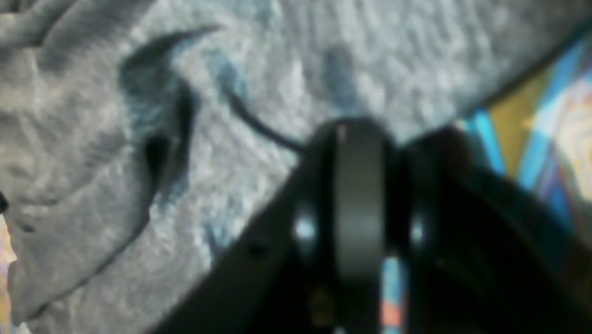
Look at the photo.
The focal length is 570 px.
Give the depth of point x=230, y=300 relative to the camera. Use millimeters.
Approximately 76 millimeters.

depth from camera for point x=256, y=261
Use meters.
It's 0.083 meters away.

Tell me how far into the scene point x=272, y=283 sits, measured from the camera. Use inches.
About 3.1 inches.

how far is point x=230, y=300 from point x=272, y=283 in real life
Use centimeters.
Approximately 0.6 centimeters.

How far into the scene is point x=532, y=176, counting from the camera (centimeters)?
It's about 12.0 centimeters away.

